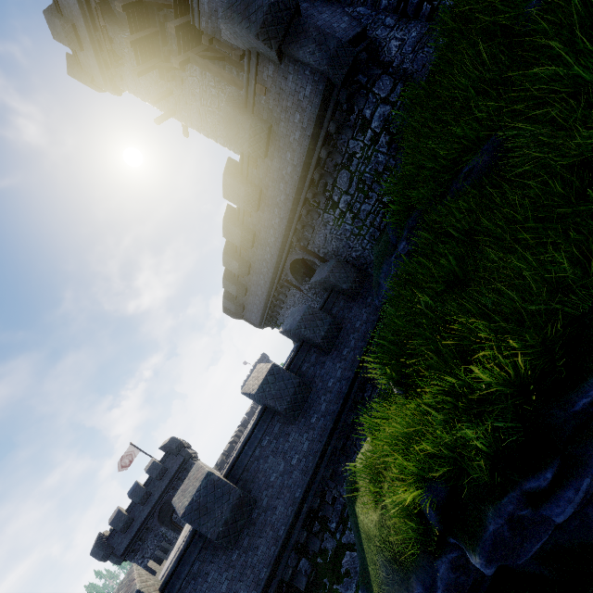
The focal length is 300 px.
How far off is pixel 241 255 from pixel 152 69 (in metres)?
10.8

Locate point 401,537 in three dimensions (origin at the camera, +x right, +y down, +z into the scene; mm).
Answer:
(1636, 3755, 4613)

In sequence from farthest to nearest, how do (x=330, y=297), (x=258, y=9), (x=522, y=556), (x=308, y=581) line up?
1. (x=330, y=297)
2. (x=308, y=581)
3. (x=258, y=9)
4. (x=522, y=556)

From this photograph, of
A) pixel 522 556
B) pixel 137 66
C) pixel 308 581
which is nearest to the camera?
pixel 522 556

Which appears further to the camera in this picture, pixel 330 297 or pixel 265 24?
pixel 330 297

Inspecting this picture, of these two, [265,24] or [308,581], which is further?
[308,581]

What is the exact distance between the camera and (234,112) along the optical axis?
10.5 metres

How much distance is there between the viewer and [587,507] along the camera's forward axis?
352 centimetres

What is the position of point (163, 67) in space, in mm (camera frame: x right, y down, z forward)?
(-7196, -12411, 16047)

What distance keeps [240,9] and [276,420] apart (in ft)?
41.6

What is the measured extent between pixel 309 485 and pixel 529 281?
9338 mm

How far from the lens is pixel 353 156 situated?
419 inches

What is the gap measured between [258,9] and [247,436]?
508 inches

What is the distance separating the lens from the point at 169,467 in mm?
33219

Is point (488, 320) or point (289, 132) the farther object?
point (289, 132)

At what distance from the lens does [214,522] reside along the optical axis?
28.3 feet

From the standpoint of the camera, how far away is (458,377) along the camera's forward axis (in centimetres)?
463

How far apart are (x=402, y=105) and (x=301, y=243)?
783cm

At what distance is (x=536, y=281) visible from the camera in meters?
3.99

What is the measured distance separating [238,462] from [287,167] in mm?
10971

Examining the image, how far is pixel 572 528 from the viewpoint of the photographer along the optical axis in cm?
359

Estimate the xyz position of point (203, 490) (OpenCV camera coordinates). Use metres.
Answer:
(-2.80, 5.84, 8.92)

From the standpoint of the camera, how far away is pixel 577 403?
340cm
